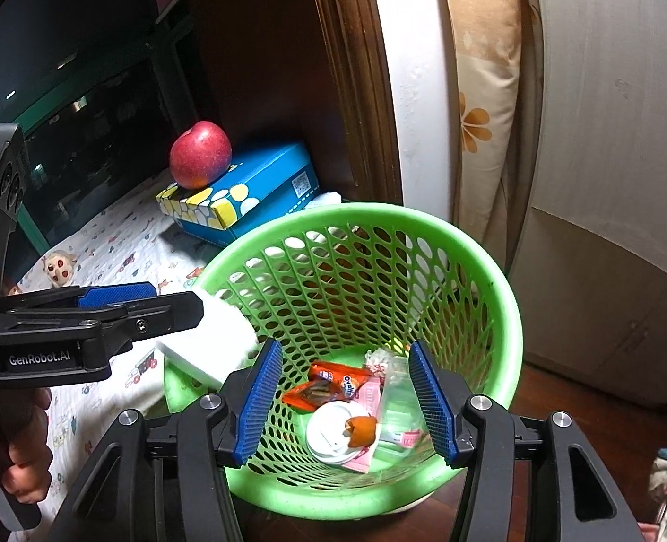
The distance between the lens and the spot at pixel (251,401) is seventy-nine millimetres.
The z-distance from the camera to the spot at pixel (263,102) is three hundred sixty-eight millimetres.
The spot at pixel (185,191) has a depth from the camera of three hundred sixty-six millimetres.
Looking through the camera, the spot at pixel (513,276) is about five hundred fifty-seven millimetres away.
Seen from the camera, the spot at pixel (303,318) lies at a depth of three hundred sixty-four millimetres.
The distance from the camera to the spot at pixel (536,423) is sixty-three millimetres.
